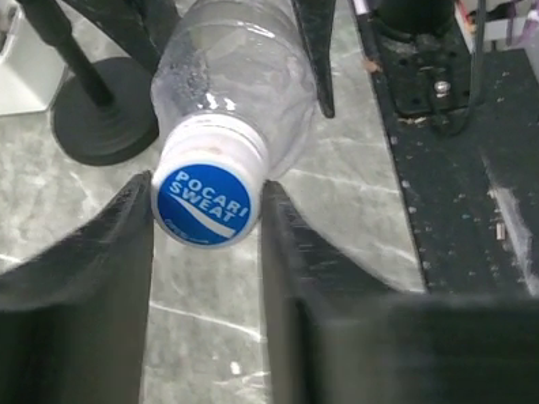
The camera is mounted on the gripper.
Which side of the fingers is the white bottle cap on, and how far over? 0.1 centimeters right
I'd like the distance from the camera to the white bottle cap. 13.1 centimeters
